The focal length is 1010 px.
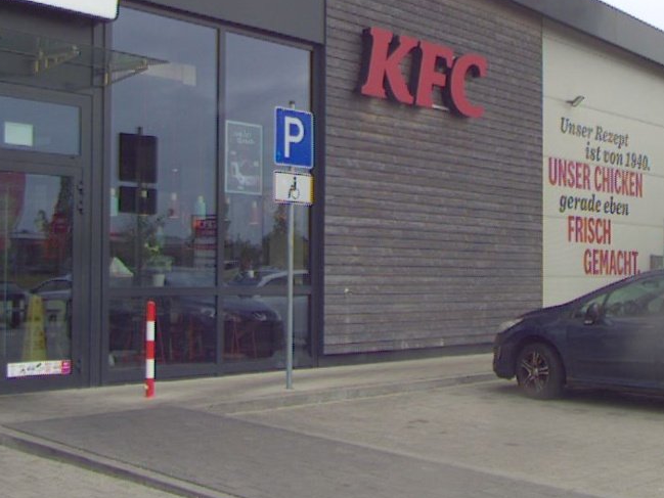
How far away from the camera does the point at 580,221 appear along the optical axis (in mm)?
18570

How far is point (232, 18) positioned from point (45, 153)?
3.16 m

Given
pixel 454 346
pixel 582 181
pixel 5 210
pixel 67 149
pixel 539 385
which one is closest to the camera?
pixel 67 149

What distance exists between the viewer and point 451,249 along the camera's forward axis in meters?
15.5

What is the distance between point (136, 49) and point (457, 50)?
638 cm

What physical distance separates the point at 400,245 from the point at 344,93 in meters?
2.35

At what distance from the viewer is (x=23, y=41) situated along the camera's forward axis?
33.4 ft

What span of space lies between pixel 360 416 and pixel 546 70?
10493 mm

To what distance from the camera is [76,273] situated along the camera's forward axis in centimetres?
1071

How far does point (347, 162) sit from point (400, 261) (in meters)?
1.75

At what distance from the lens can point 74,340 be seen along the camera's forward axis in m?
10.7

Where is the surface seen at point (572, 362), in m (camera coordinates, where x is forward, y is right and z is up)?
(11.03, 2.62, -1.19)

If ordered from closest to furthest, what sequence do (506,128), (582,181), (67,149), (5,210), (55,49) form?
1. (55,49)
2. (67,149)
3. (506,128)
4. (582,181)
5. (5,210)

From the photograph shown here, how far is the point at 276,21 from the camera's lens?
1266cm

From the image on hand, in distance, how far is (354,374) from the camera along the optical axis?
37.3ft

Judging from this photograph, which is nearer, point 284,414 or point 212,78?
point 284,414

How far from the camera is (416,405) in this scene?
9.74m

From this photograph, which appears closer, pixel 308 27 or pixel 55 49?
pixel 55 49

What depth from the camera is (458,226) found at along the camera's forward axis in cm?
1555

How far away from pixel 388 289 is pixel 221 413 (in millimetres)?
6119

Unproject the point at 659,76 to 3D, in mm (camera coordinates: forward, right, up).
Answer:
(21065, 6818, 3457)

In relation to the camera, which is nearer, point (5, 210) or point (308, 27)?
point (308, 27)

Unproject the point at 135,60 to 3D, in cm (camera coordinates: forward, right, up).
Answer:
(1056, -207, 191)
